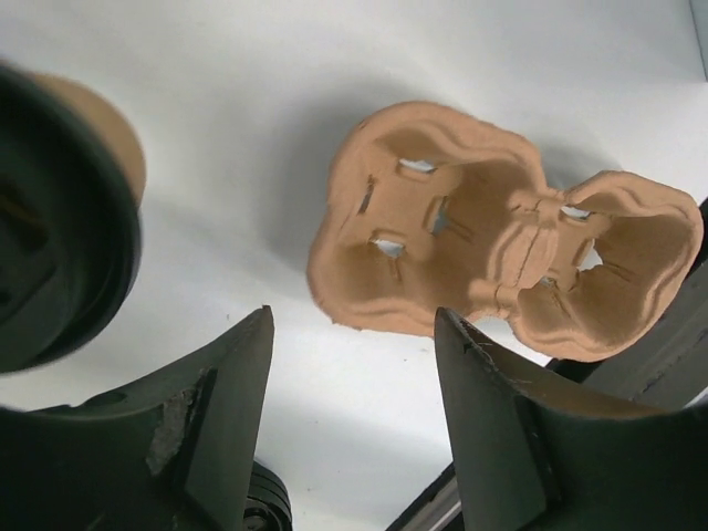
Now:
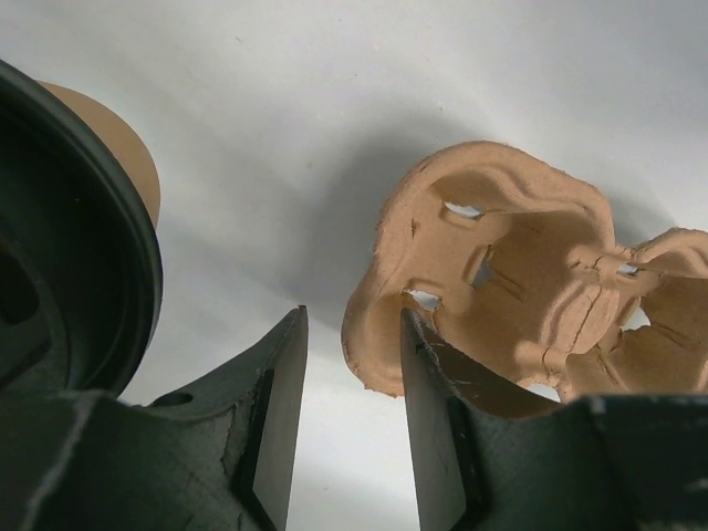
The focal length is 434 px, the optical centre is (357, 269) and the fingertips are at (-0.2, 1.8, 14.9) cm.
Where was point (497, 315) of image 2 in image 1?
[453, 259]
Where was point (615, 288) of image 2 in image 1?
[554, 228]
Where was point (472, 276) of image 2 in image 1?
[432, 224]
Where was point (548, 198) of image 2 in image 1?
[479, 148]
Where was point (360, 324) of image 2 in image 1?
[321, 267]
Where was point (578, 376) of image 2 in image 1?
[532, 311]
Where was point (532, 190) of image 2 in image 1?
[463, 142]
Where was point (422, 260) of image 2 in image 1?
[383, 212]
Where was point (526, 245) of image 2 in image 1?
[475, 193]
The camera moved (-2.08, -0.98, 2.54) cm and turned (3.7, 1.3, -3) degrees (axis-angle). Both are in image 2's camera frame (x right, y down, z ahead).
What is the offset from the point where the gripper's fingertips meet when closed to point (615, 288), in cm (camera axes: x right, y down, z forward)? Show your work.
In image 1: (554, 228)
Lens distortion: small
With the camera's turn undone = (554, 228) rotated by (-3.7, -1.3, 3) degrees = (543, 266)
Parallax in x = 543 − 615 = -72 px
Pixels from centre = 543 − 357 = 186 px
Depth = (focal length × move right − pixels from centre × move ahead) ÷ parallax = (434 × (-2.08) − 186 × 2.54) ÷ (-72) = (-902.72 − 472.44) ÷ (-72) = -1375.16 ÷ (-72) = 19.1 cm
Right of the camera = (x − centre x) × depth ÷ focal length = (615 − 357) × 19.1 ÷ 434 = 11.4 cm
Down from the camera = (y − centre y) × depth ÷ focal length = (288 − 269) × 19.1 ÷ 434 = 0.8 cm
From the fingertips = (right, down, depth) − fingertips = (11.4, 0.8, 19.1) − (-0.2, 1.8, 14.9) = (11.6, -1.0, 4.2) cm
Between the fingers? no
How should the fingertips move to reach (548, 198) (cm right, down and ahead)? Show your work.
In image 1: (479, 148)
Lens distortion: small
With the camera's turn undone = (479, 148) rotated by (-3.7, -1.3, 3) degrees = (472, 184)
Parallax in x = 472 − 548 = -76 px
Pixels from centre = 472 − 357 = 115 px
Depth = (focal length × move right − pixels from centre × move ahead) ÷ parallax = (434 × (-2.08) − 115 × 2.54) ÷ (-76) = (-902.72 − 292.1) ÷ (-76) = -1194.82 ÷ (-76) = 15.7 cm
Right of the camera = (x − centre x) × depth ÷ focal length = (548 − 357) × 15.7 ÷ 434 = 6.9 cm
Down from the camera = (y − centre y) × depth ÷ focal length = (198 − 269) × 15.7 ÷ 434 = -2.6 cm
From the fingertips = (right, down, depth) − fingertips = (6.9, -2.6, 15.7) − (-0.2, 1.8, 14.9) = (7.1, -4.4, 0.8) cm
Between the fingers? no
